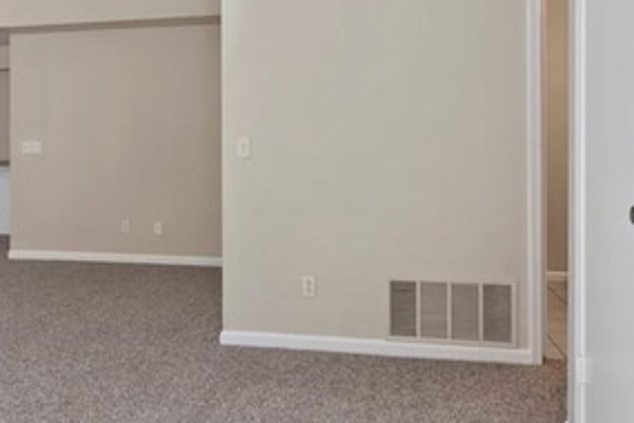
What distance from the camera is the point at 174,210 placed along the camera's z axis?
5878 millimetres

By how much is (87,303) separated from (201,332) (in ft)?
3.57

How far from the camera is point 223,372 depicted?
3.10 metres

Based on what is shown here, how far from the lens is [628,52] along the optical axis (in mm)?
1902

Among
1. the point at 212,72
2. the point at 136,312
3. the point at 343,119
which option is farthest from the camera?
the point at 212,72

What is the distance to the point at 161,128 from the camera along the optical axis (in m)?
5.79

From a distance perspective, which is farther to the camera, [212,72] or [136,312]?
[212,72]

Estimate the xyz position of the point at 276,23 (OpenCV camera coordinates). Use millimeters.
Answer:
(-235, -1044, 3330)

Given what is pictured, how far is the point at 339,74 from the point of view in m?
3.33

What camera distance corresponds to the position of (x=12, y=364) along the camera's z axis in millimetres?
3053

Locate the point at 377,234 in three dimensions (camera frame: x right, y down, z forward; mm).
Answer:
(292, 110, 3432)

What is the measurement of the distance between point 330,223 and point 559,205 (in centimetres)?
261

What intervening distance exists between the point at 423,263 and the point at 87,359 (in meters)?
1.84

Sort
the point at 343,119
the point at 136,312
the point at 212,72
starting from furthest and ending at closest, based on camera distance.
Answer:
the point at 212,72, the point at 136,312, the point at 343,119

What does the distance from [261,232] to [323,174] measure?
18.8 inches

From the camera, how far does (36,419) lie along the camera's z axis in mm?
2465

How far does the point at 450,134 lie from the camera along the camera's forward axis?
333 centimetres

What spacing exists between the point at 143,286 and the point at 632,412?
373 centimetres

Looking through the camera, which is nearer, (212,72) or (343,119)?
(343,119)

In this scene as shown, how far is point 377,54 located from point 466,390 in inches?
66.6

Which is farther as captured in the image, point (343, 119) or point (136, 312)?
point (136, 312)

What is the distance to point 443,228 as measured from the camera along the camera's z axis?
3.40 m

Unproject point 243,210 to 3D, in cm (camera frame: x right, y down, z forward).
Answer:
(-43, -2, 348)
